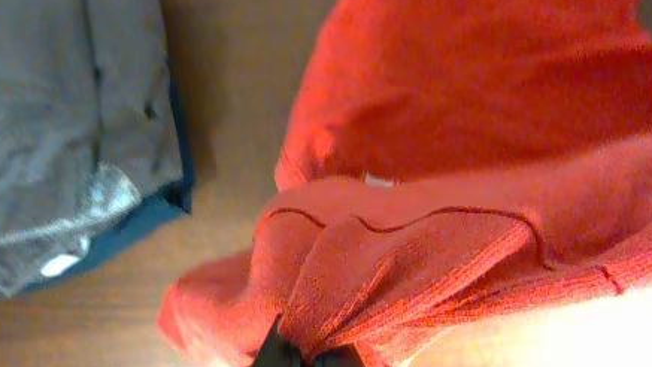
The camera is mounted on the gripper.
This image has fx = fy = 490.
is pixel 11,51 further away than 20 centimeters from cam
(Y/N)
Y.

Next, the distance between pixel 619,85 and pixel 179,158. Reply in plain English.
distance from pixel 619,85 to pixel 179,158 is roughly 35.3 centimeters

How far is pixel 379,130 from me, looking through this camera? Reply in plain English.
In this image, the depth of pixel 379,130 is roughly 38.7 centimeters.

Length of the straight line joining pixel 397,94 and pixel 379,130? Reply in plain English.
In the real scene, pixel 397,94 and pixel 379,130 are separated by 3.3 centimeters, point to point.

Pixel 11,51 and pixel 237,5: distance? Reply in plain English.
As the crow flies, pixel 11,51 to pixel 237,5 is 18.4 centimeters.

